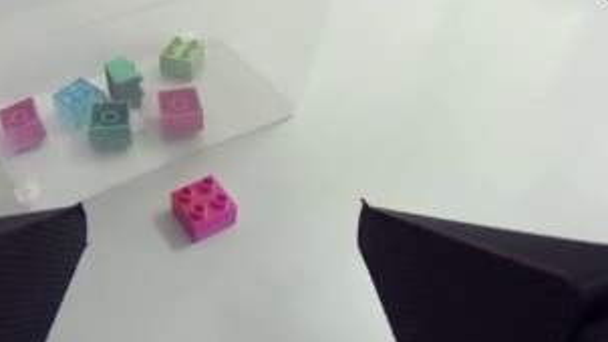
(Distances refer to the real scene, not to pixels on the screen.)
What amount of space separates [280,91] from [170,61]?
117 mm

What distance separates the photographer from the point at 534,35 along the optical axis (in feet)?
1.863

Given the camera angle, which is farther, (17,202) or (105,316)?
(17,202)

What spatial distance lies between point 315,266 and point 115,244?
128 millimetres

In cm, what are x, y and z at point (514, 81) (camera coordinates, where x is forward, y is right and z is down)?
(47.6, 24.3, -9.1)

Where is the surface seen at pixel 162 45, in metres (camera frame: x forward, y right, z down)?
(0.232, -0.076, -0.068)

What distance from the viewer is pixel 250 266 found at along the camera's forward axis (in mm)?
283

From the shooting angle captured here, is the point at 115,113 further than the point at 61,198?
No

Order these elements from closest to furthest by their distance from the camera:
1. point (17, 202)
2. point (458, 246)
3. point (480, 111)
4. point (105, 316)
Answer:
point (458, 246) → point (105, 316) → point (17, 202) → point (480, 111)

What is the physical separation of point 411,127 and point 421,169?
0.050m

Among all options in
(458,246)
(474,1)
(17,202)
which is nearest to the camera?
(458,246)

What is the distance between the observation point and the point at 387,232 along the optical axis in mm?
93

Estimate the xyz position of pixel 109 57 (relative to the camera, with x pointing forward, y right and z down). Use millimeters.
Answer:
(214, -99, -57)

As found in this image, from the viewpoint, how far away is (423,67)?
463 millimetres

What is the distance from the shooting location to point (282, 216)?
0.312 m

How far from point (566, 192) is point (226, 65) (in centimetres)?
31.7

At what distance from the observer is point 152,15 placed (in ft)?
0.691

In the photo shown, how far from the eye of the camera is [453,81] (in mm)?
454

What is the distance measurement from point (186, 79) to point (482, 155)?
0.859 feet

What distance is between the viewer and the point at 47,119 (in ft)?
0.718

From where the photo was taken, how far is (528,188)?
0.366 m

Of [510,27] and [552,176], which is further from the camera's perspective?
[510,27]

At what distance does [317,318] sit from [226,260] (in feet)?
0.222
